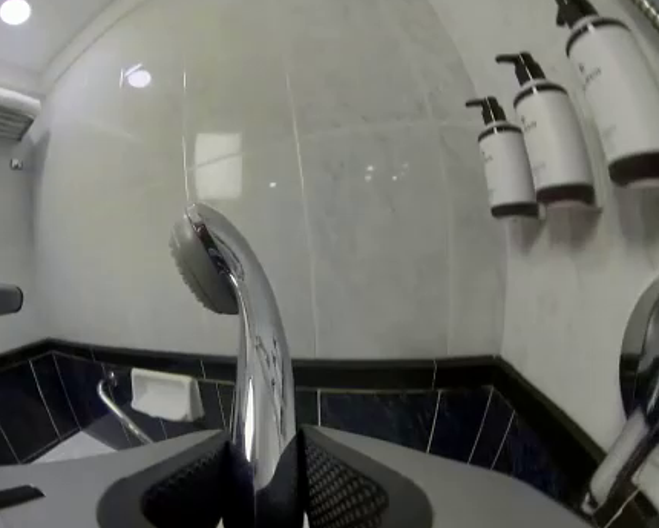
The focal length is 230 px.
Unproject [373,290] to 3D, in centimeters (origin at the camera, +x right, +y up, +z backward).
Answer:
(7.3, -4.3, -39.3)

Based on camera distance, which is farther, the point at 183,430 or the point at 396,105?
the point at 183,430

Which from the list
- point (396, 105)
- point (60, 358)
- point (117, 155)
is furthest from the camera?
point (60, 358)

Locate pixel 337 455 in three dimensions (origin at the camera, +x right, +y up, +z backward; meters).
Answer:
(0.007, -0.067, -0.067)

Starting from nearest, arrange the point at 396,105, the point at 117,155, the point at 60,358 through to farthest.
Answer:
the point at 396,105
the point at 117,155
the point at 60,358

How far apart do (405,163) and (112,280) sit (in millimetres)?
714

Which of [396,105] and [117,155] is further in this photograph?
[117,155]

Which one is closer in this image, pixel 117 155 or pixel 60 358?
pixel 117 155

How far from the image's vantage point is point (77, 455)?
14.94 inches

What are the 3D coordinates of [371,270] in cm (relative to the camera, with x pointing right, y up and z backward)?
(7.0, -1.1, -39.2)

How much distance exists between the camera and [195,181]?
0.412 metres

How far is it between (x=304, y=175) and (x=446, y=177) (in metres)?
0.235

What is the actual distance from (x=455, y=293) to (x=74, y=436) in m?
1.517

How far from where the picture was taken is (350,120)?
38.9cm

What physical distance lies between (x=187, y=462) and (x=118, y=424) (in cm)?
92.6

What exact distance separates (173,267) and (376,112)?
48.9 centimetres

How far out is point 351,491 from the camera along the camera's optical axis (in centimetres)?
5.7

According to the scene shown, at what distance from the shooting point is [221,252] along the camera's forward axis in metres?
0.107

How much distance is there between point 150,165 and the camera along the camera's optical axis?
1.381 ft

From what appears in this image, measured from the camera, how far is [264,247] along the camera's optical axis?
1.327 feet

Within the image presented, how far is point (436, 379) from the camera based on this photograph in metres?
0.387

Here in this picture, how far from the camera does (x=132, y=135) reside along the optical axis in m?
0.425

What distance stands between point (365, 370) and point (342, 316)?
10.8cm
